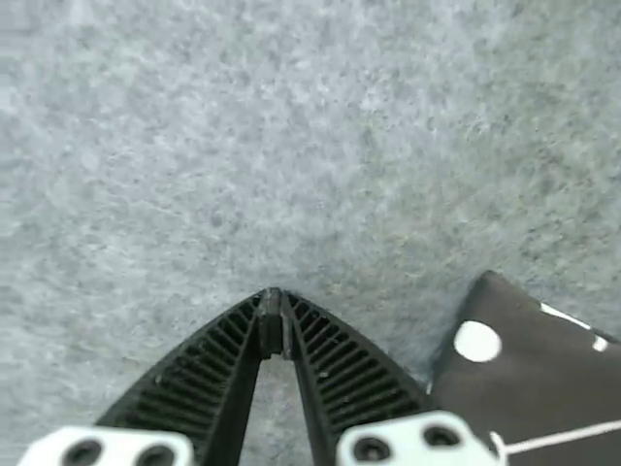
[INFO] point (76, 87) vs point (91, 434) farther: point (76, 87)
[INFO] camera depth of point (553, 90) (cm): 11
[INFO] depth at point (591, 93) (cm): 11
[INFO] 3D dist point (491, 129) to point (98, 391) (cm): 13
[INFO] lens-to-point (491, 129) distance (cm): 11
